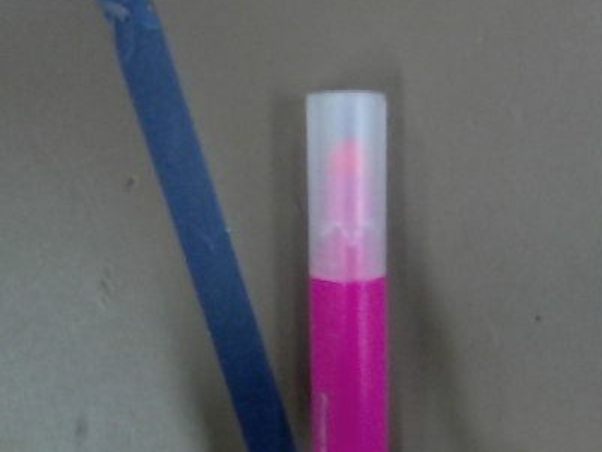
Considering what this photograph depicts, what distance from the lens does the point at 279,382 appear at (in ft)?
0.489

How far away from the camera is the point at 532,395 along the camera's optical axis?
14.9 centimetres

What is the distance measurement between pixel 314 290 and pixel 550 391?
0.191 ft

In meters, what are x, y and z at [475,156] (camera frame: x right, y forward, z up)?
(0.036, 0.144, 0.014)

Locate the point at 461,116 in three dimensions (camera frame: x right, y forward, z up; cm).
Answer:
(3.3, 14.3, 2.2)

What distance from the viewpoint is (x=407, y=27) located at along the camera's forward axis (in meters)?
0.141

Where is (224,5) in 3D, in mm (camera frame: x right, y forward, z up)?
(-15, 141, 43)

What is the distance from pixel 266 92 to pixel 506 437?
0.091 m

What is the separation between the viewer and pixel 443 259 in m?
0.146

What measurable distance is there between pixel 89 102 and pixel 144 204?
22 mm

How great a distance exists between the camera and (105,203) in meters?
0.145

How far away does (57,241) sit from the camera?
0.478ft

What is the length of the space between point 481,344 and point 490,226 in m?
0.026

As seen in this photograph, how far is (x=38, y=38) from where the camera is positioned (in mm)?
142

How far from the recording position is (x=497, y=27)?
0.464ft

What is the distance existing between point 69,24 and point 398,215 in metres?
0.074

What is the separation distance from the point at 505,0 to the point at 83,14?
0.271 ft

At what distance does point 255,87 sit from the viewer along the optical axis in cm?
14.3
